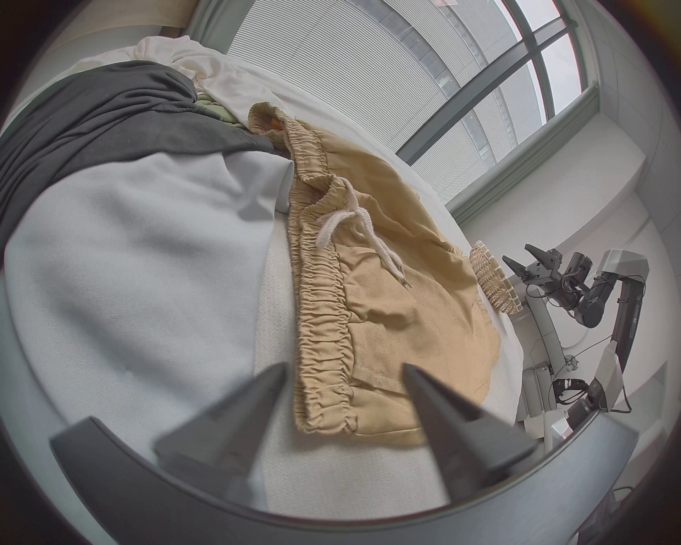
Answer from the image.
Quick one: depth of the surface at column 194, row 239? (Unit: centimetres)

6.9 centimetres

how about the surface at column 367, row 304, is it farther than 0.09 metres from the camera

yep

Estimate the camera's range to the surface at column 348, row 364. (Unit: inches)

3.5 inches

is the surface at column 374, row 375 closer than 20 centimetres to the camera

yep

